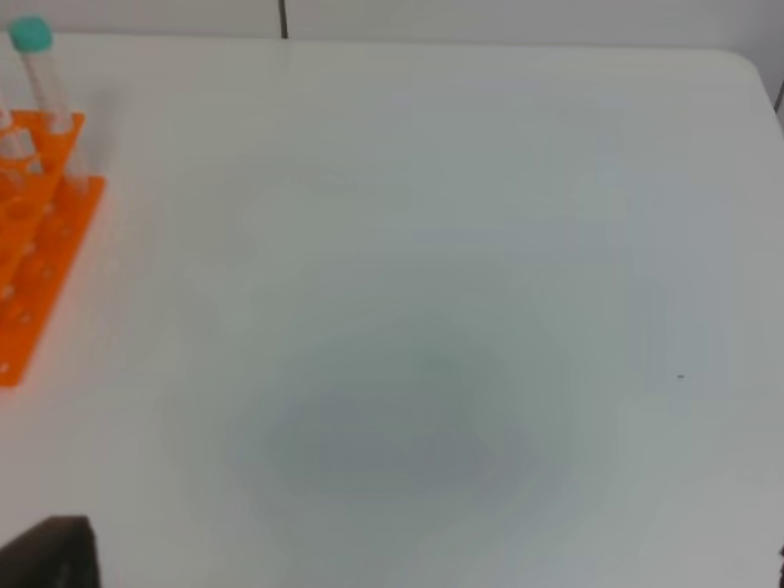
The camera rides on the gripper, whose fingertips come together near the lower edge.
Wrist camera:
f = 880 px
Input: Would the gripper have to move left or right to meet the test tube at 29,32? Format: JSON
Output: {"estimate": "left"}
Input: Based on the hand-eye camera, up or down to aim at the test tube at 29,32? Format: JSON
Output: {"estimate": "up"}
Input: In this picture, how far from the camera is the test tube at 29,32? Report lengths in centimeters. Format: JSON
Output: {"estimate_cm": 46}
